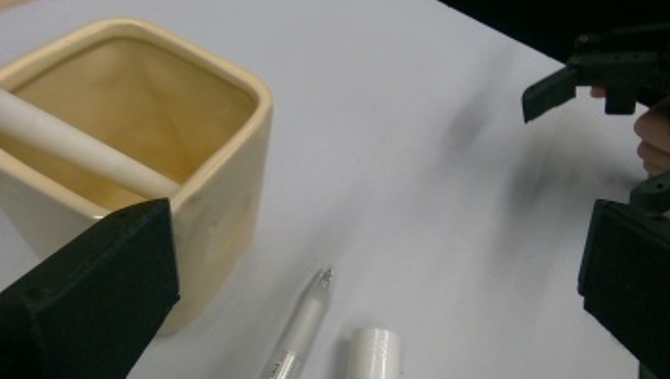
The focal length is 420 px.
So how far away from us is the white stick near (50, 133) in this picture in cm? Seen from the camera, the white stick near (50, 133) lies at a depth of 14.0 centimeters.
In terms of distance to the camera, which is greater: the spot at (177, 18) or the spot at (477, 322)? Checking the spot at (177, 18) against the spot at (477, 322), the farther from the camera turns out to be the spot at (177, 18).
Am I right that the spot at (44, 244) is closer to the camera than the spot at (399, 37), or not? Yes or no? yes
